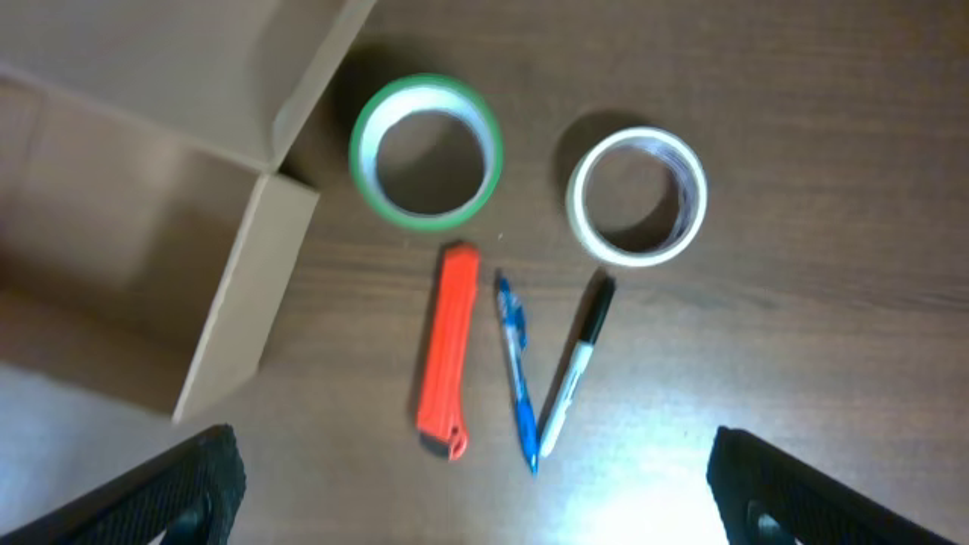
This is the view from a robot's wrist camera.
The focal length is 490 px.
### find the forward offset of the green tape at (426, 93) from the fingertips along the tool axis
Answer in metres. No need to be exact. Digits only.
0.25

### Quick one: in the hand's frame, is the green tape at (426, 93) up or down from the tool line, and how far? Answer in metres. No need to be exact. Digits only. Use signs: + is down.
-0.05

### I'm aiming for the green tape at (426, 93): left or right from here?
left

